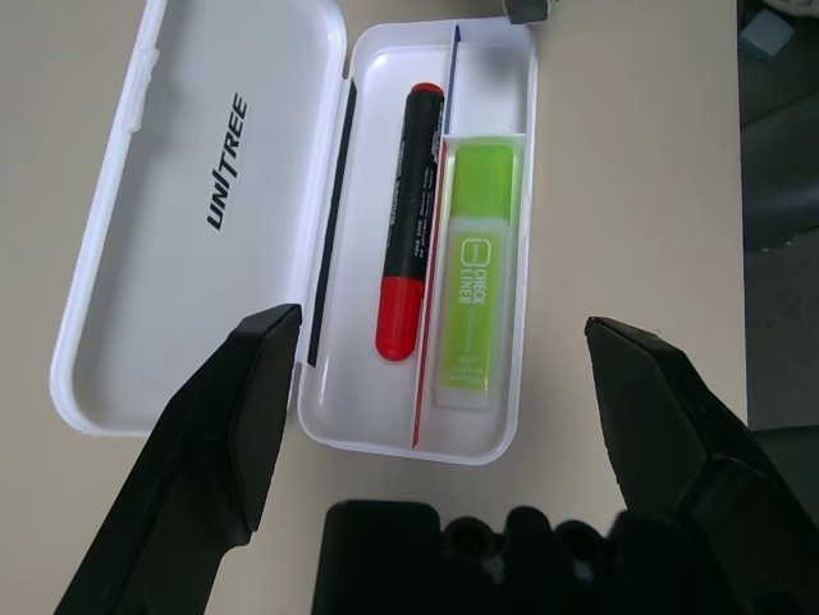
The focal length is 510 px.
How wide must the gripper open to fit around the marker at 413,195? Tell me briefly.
Around 1.7 cm across.

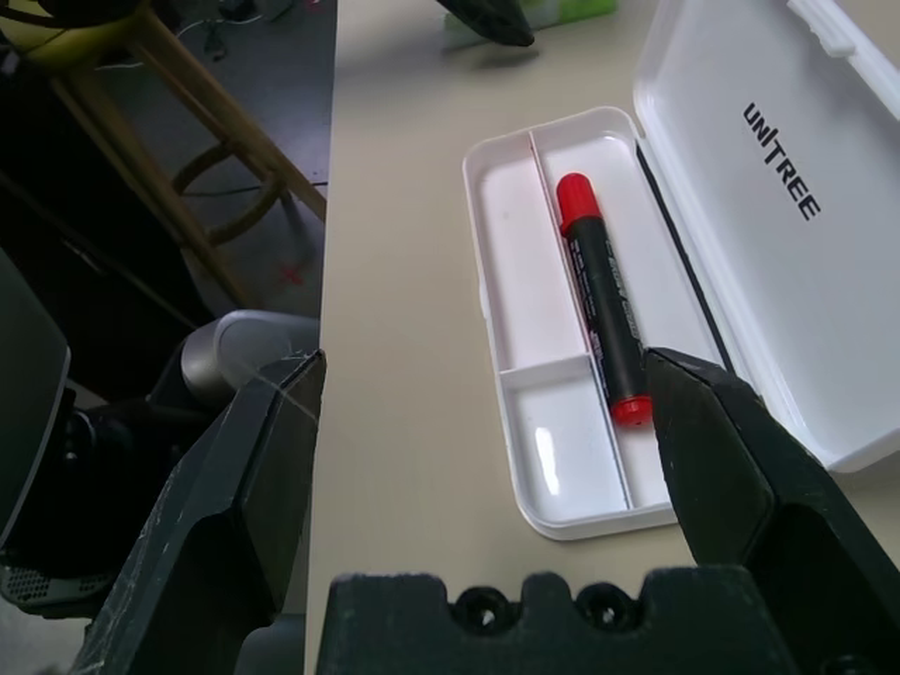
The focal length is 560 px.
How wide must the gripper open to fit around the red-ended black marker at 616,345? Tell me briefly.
Around 1.7 cm across.

